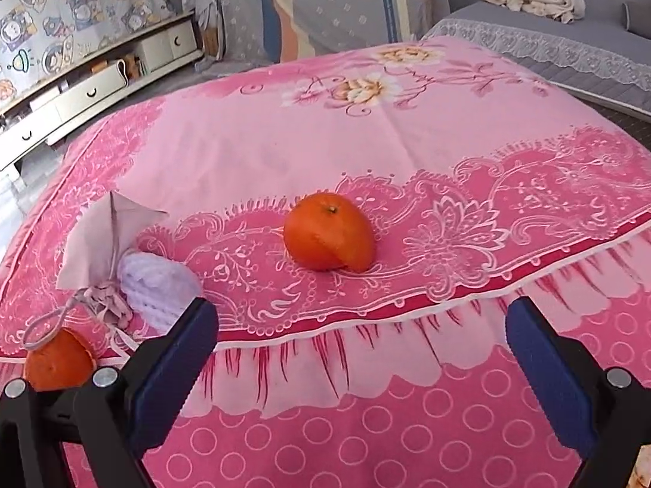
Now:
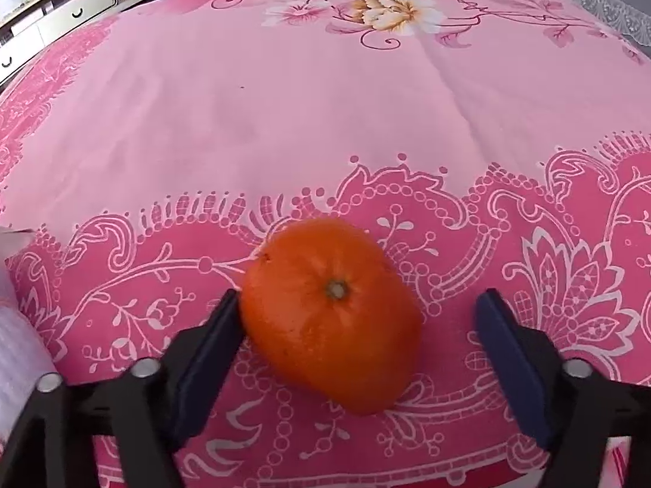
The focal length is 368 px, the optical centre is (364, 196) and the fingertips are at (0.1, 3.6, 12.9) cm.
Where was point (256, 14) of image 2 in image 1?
[276, 98]
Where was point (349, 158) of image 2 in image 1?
[341, 173]
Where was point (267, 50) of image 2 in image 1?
[287, 121]
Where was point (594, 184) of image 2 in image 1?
[485, 173]
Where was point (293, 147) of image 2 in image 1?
[310, 172]
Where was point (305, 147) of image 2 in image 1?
[317, 171]
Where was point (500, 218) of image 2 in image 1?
[421, 192]
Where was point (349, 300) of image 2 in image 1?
[338, 213]
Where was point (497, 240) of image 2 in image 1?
[419, 201]
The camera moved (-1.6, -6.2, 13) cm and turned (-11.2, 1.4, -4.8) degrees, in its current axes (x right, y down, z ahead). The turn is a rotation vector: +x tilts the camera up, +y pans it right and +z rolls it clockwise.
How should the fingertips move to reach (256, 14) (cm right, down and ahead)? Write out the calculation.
Same point in image 1: (276, 98)
Lens distortion: too large to triangulate
Depth ≈ 28.2 cm
Right of the camera ≈ -9.4 cm
Down from the camera ≈ -15.9 cm
From the fingertips = (right, down, depth) - fingertips = (-9.4, -15.9, 28.2) - (0.1, 3.6, 12.9) = (-9.5, -19.5, 15.3) cm
If I closed now, would that point be between the fingertips? no
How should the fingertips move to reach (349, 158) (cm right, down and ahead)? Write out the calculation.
Same point in image 1: (341, 173)
Lens distortion: small
Corrected for the turn = (341, 173) rotated by (11.2, -1.4, 4.8) degrees = (336, 97)
Disparity in y = 97 - 158 = -61 px
Pixels from centre = 97 - 196 = -99 px
Depth = (focal length × move down - pixels from centre × move ahead) / disparity = (368 × (-6.2) - (-99) × 13) / (-61) = (-2281.6 - (-1287)) / (-61) = -994.6 / (-61) = 16.3 cm
Right of the camera = (x - centre x) × depth / focal length = (349 - 364) × 16.3 / 368 = -0.7 cm
Down from the camera = (y - centre y) × depth / focal length = (158 - 196) × 16.3 / 368 = -1.7 cm
From the fingertips = (right, down, depth) - fingertips = (-0.7, -1.7, 16.3) - (0.1, 3.6, 12.9) = (-0.8, -5.3, 3.4) cm
If I closed now, would that point be between the fingertips? no
